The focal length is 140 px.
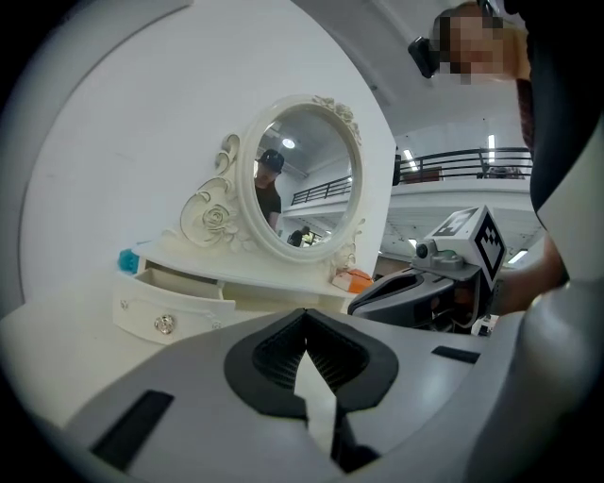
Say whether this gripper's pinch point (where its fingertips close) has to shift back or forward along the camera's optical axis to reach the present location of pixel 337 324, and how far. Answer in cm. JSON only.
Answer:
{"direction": "back", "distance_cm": 3.4}

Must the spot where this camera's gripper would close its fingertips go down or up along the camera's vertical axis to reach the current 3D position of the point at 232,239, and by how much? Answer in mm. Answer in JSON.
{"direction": "up", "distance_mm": 59}

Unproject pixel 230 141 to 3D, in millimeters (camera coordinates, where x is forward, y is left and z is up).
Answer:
(310, 195, 268)

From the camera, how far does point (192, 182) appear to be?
290 millimetres

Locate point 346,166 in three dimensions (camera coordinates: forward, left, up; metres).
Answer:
(0.616, -0.204, 0.355)

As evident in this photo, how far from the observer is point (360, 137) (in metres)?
0.55

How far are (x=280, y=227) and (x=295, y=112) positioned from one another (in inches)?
16.88

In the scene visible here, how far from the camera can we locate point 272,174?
41.8 cm

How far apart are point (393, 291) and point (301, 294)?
37.9 cm

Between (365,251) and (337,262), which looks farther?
(365,251)

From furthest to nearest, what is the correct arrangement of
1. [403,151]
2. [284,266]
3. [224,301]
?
1. [403,151]
2. [284,266]
3. [224,301]

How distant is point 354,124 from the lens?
0.52m

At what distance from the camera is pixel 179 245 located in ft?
0.91

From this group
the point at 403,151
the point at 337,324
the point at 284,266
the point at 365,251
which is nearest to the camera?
the point at 337,324

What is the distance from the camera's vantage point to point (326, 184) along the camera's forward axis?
1.832 feet

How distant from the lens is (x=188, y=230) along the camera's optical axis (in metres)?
0.29

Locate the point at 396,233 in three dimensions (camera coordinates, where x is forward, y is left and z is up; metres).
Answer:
(4.109, -2.996, 0.247)

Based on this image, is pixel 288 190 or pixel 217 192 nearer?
pixel 217 192

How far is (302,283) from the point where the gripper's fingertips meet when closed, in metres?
0.40

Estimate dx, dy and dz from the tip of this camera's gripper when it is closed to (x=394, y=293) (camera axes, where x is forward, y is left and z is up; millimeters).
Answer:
(9, -78, 3)

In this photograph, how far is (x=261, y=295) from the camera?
41.7 centimetres

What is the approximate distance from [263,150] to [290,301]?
0.50 meters

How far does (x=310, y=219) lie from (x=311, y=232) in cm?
5.0

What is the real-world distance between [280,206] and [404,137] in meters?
5.13

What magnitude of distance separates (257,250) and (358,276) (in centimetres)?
36.9

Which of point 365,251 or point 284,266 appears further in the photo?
point 365,251

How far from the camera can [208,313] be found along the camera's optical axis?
0.510 ft
